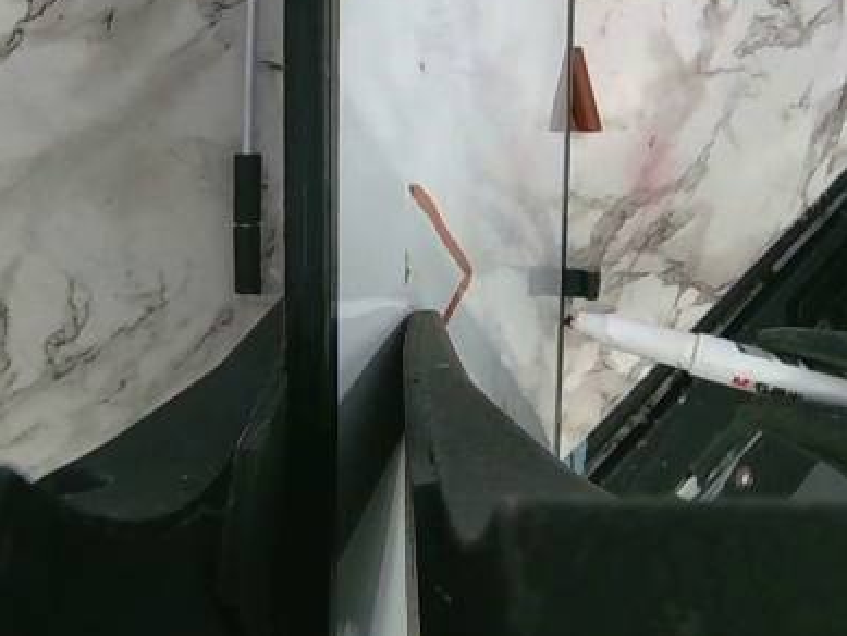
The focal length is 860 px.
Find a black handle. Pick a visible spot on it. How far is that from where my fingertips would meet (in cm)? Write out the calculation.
Where the fingertips would meet: pixel (348, 331), depth ≈ 14.9 cm
Black handle: pixel (244, 164), depth ≈ 32.3 cm
Forward = object depth - fingertip depth = 32.3 - 14.9 = 17.4 cm
Right of the fingertips ≈ -4.6 cm
Down from the fingertips ≈ -4.1 cm
Straight-line distance = √(forward² + right² + down²) = √(17.4² + (-4.6)² + (-4.1)²) = 18.5 cm
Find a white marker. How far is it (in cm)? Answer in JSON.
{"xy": [719, 360], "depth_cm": 19.5}
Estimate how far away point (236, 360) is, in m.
0.115
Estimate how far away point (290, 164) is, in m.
0.104
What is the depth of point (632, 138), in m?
0.433
